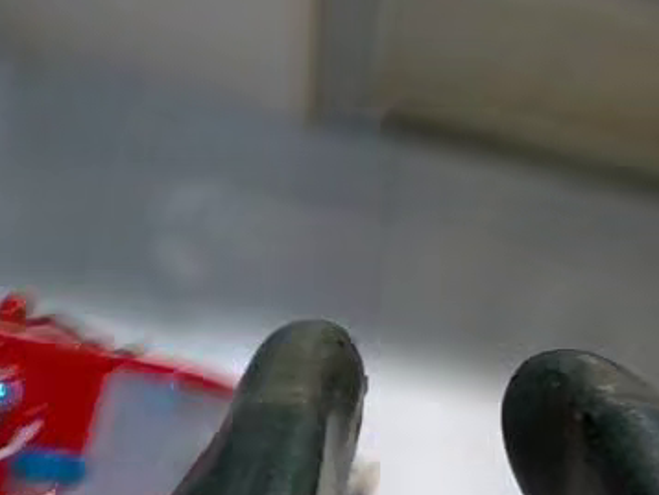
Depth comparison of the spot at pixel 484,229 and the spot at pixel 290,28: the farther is the spot at pixel 484,229.
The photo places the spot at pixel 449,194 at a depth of 765 mm.
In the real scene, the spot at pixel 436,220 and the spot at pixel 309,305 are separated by 154 mm, point to point.
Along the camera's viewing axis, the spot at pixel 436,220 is 758 mm out.
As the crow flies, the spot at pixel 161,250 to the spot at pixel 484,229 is 324 mm.
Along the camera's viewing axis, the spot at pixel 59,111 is 804 mm out.
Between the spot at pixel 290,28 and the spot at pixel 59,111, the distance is 309 mm.
